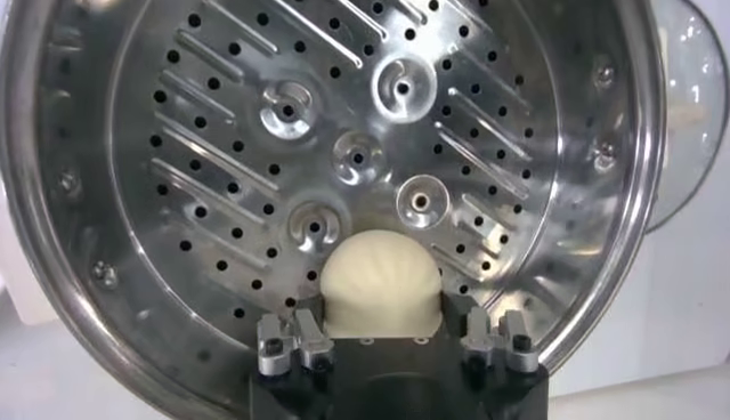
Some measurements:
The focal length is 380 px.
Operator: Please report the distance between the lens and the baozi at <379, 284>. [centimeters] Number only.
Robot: 22.8
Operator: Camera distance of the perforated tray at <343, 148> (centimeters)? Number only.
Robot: 23.2
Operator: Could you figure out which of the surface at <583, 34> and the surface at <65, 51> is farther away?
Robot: surface at <583, 34>
